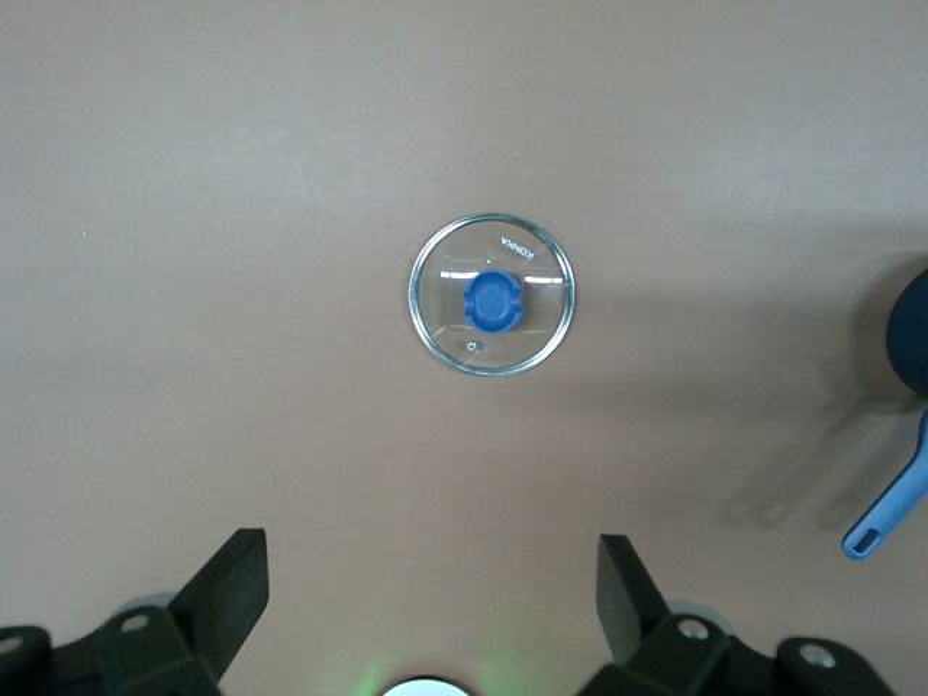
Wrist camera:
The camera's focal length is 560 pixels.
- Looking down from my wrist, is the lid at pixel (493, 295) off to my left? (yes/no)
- no
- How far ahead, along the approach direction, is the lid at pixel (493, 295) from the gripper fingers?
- To be level with the lid at pixel (493, 295), the gripper must still advance 383 mm.
